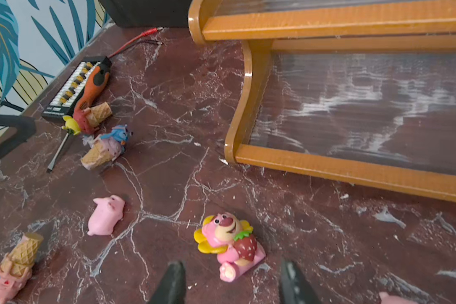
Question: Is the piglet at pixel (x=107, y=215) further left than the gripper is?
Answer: yes

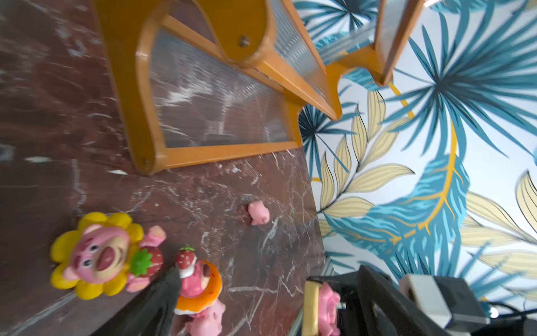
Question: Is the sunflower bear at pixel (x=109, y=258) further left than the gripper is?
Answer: yes

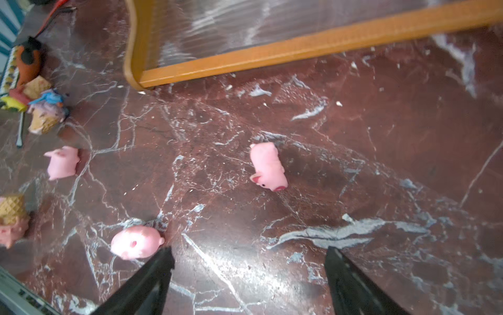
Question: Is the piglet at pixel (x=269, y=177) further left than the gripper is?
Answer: no

